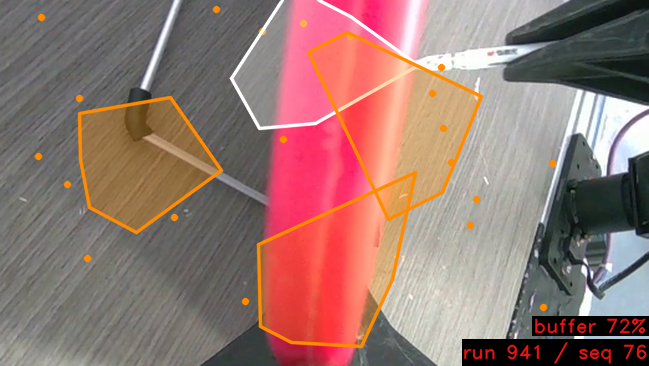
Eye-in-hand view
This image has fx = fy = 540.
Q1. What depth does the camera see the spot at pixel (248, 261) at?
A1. 31 centimeters

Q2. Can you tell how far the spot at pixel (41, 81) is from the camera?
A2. 25 centimeters

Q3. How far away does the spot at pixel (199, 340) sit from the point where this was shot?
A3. 28 centimeters

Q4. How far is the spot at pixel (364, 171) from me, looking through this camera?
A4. 6 centimeters

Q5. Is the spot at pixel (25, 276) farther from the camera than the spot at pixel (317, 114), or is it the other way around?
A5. The spot at pixel (25, 276)

